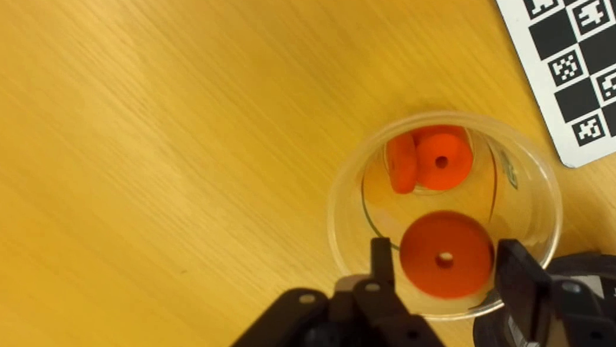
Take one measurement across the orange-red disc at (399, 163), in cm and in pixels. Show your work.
Actual size ≈ 1.6 cm
Edge pixels: (388, 165), (417, 162)
Size in pixels = √((417 - 388)² + (165 - 162)²) = 29 px
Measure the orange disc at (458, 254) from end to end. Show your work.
Actual size ≈ 3.5 cm
Edge pixels: (399, 254), (493, 254)
Size in pixels = 493 - 399 = 94 px
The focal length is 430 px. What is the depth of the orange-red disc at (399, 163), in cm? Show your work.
Distance = focal length · actual size / size in pixels = 430 · 1.6 / 29 = 23.7 cm
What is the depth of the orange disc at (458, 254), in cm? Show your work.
Distance = focal length · actual size / size in pixels = 430 · 3.5 / 94 = 16.0 cm
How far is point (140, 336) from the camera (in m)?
0.361
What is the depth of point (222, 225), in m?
0.310
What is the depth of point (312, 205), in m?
0.299
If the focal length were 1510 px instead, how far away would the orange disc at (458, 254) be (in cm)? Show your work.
Distance = focal length · actual size / size in pixels = 1510 · 3.5 / 94 = 56.2 cm
